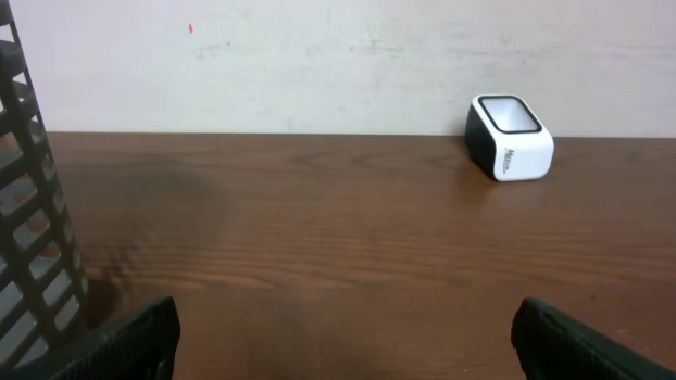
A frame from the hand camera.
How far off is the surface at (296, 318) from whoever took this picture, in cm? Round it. approximately 29 cm
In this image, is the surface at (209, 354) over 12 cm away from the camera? yes
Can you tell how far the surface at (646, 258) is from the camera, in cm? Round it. approximately 36 cm
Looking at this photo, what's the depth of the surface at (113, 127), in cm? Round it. approximately 59 cm
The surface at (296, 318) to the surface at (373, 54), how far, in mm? approximately 423 mm
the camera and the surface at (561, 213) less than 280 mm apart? no
